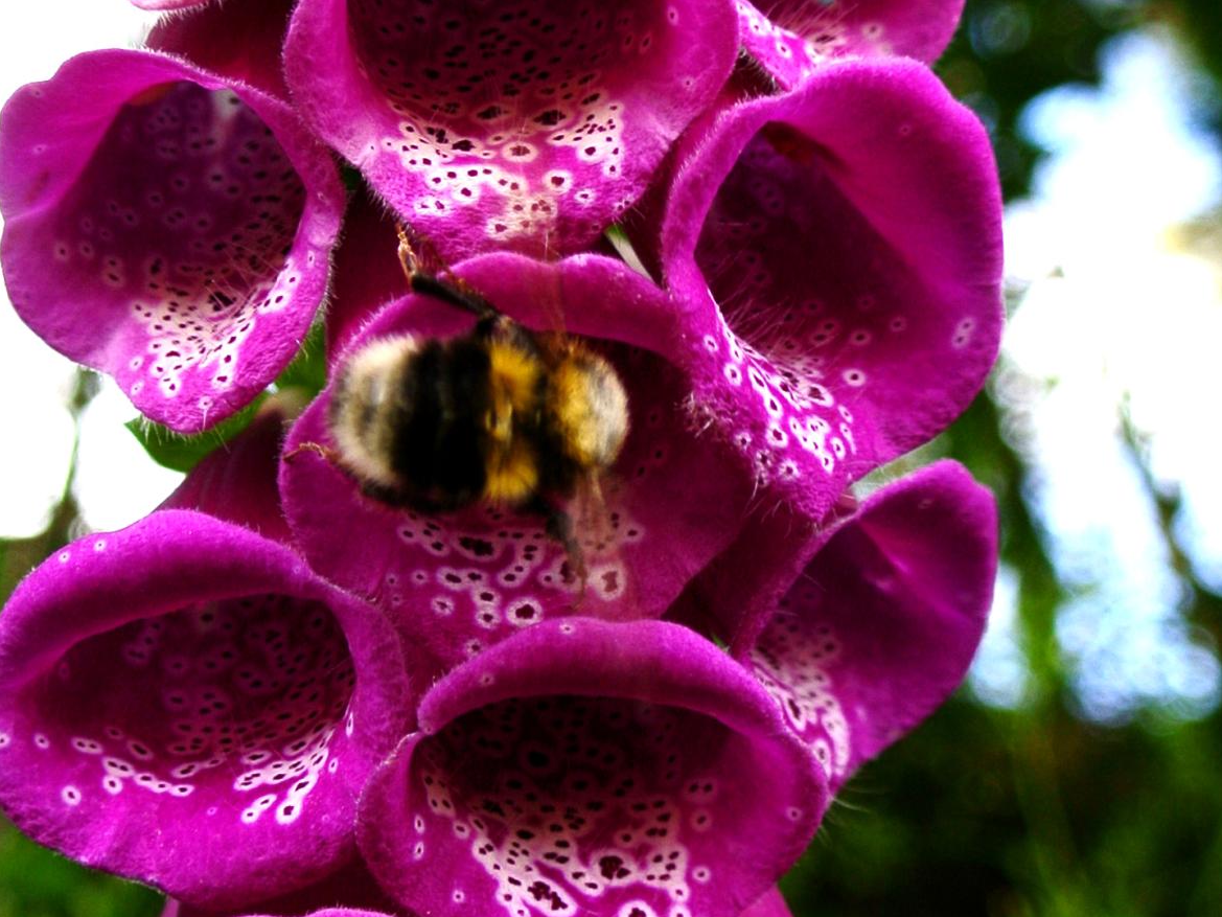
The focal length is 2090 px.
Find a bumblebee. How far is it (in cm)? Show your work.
Pixel: (478, 415)
Edges: (329, 406), (626, 429)
Apparent span = sqrt((626 - 329)**2 + (429 - 406)**2) = 298 px
Actual span ~ 1.9 cm
Distance = focal length * actual span / apparent span = 2090 * 1.9 / 298 = 13.3 cm
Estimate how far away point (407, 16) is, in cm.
14.6
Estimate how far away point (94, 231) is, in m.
0.15
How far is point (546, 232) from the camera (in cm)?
13.1
